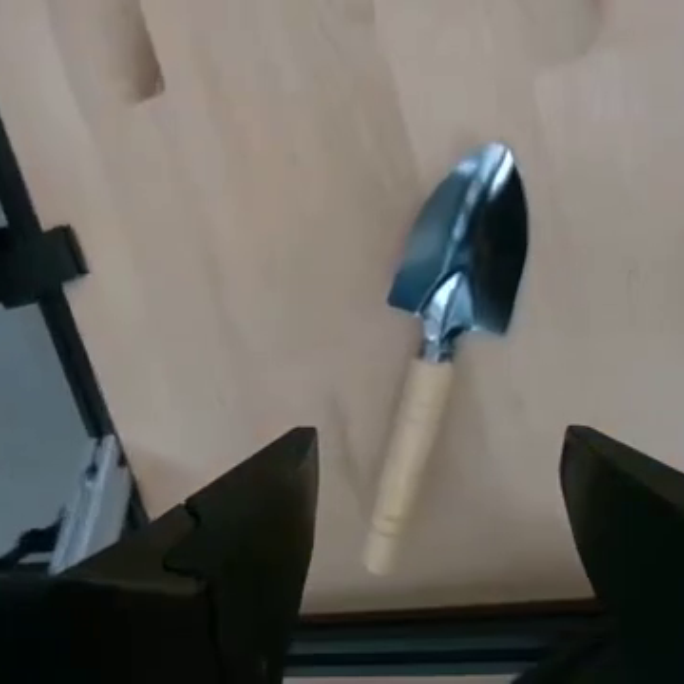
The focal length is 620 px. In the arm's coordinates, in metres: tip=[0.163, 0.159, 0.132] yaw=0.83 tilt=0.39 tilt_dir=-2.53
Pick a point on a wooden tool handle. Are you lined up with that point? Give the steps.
Wooden tool handle: pixel (426, 388)
Where the gripper would land: (542, 303)
Offset right in the picture ≈ -0.042 m
Offset up in the picture ≈ -0.037 m
Picture right, in the arm's axes = (cos(yaw), sin(yaw)) = (cos(0.83), sin(0.83)) = (0.675, 0.738)
Picture up, in the arm's axes = (-sin(yaw), cos(yaw)) = (-0.738, 0.675)
Move = offset right × picture right + offset up × picture up = -0.042 × (0.675, 0.738) + (-0.037) × (-0.738, 0.675) = (-0.001, -0.056) m
New position = tip + move = (0.163, 0.159) + (-0.001, -0.056) = (0.162, 0.103) m
Distance to move = √((-0.001)² + (-0.056)²) = 0.056 m
Lined up (within 0.02 m)? 0.056 ≥ 0.02, so no
